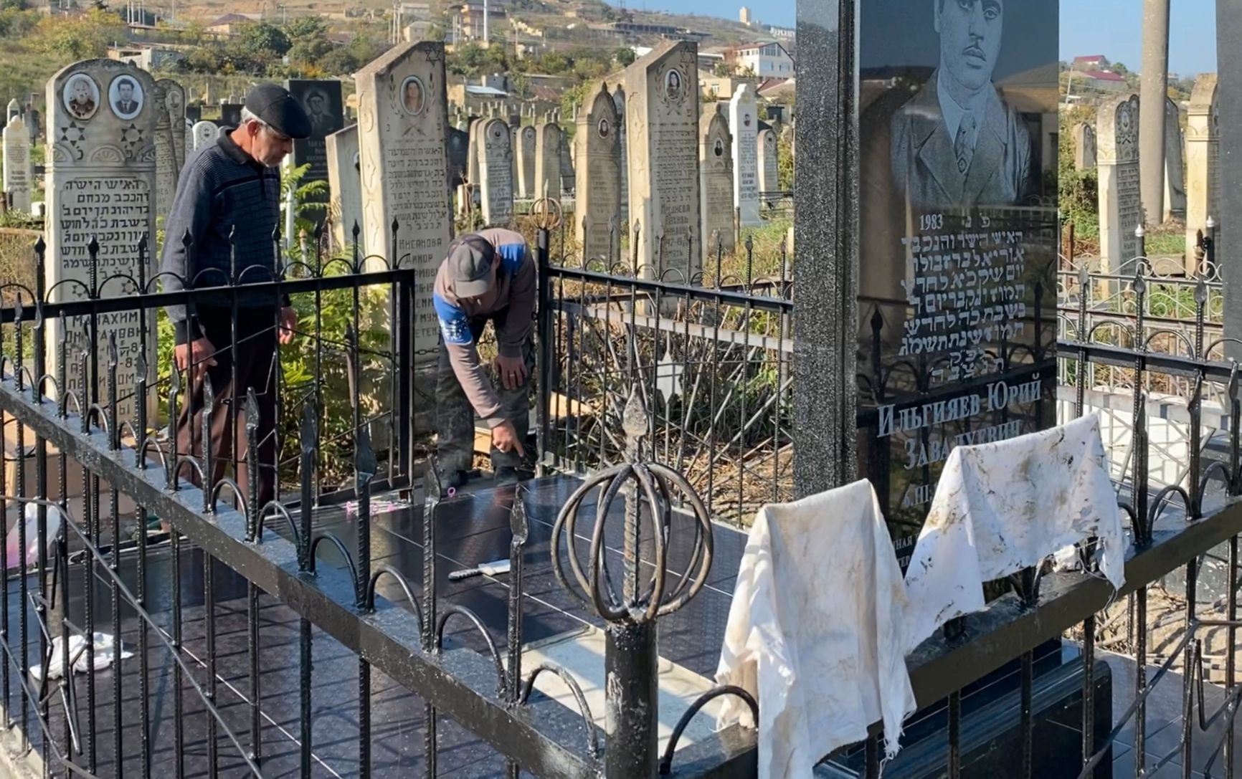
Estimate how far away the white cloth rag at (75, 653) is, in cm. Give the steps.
Edge pixels: (29, 673), (133, 651)
Actual size ≈ 29.6 cm
Size in pixels = √((133 - 29)² + (673 - 651)²) = 106 px
Focal length ≈ 1230 px
Distance = focal length × actual size / size in pixels = 1230 × 29.6 / 106 = 343.5 cm
